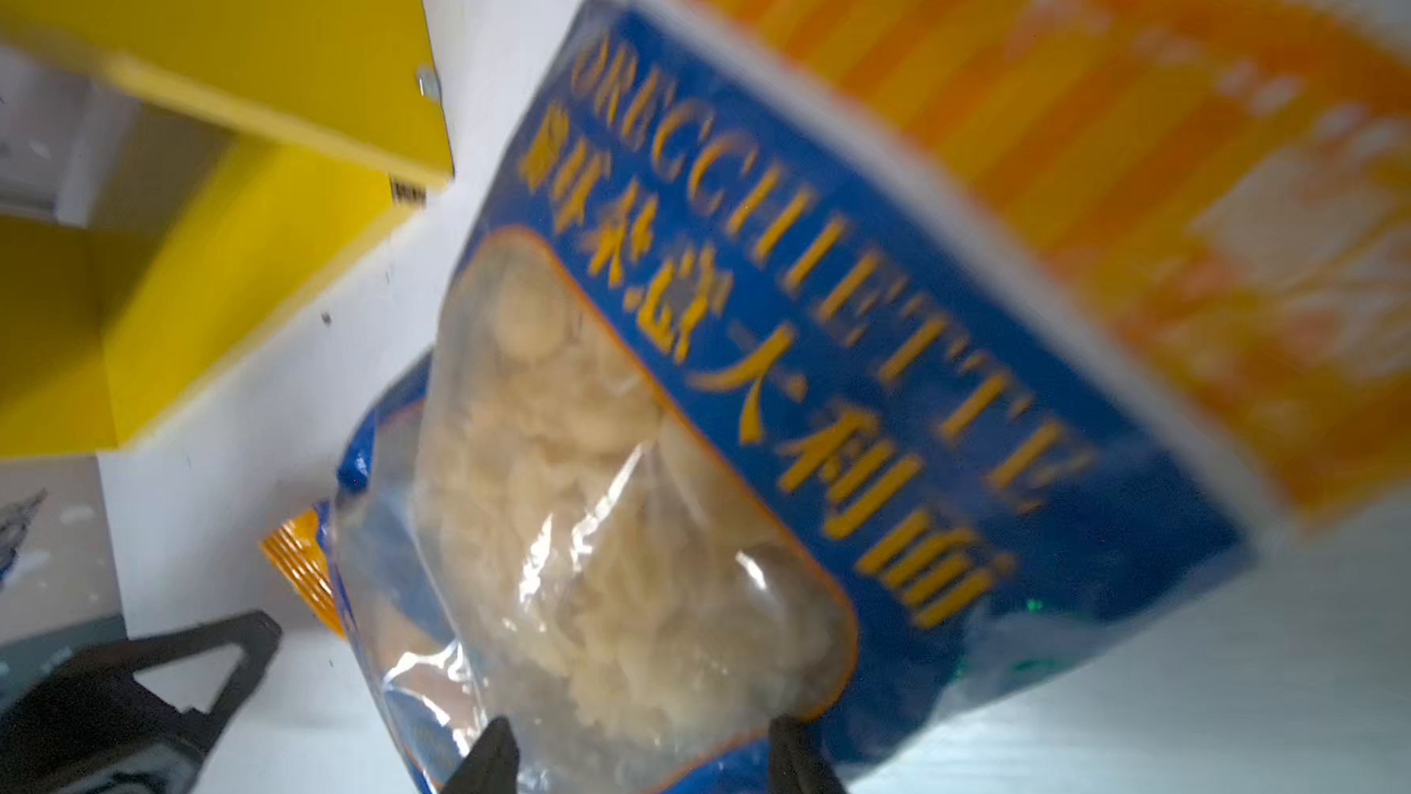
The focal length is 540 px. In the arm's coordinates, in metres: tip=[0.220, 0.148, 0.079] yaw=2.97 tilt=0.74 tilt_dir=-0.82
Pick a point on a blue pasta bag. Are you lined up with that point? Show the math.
Blue pasta bag: at (686, 343)
Spot straight below the gripper: (664, 720)
Offset right in the picture ~ 0.008 m
Offset up in the picture ~ 0.065 m
Picture right, in the arm's axes = (cos(yaw), sin(yaw)) = (cos(2.97), sin(2.97)) = (-0.985, 0.171)
Picture up, in the arm's axes = (-sin(yaw), cos(yaw)) = (-0.171, -0.985)
Move = offset right * picture right + offset up * picture up = 0.008 * (-0.985, 0.171) + 0.065 * (-0.171, -0.985) = (-0.019, -0.063) m
Goal = tip + move = (0.220, 0.148) + (-0.019, -0.063) = (0.201, 0.085) m
Distance to move = sqrt((-0.019)**2 + (-0.063)**2) = 0.066 m
Lined up (within 0.02 m)? 0.066 >= 0.02, so no
